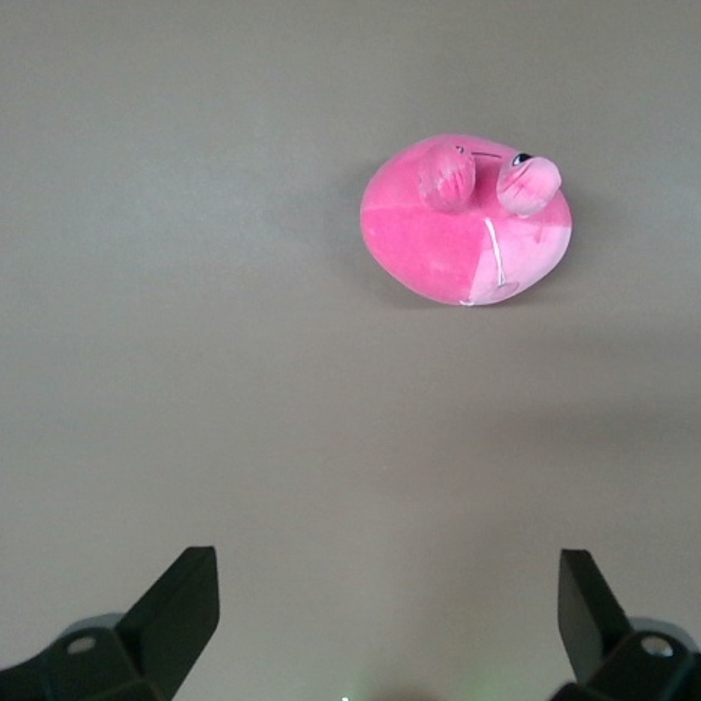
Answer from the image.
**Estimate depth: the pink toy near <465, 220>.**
46.9 centimeters

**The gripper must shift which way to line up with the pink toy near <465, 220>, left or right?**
Right

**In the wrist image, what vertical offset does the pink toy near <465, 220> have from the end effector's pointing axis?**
Up 15.2 centimeters

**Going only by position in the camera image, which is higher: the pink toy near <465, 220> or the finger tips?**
The pink toy near <465, 220>

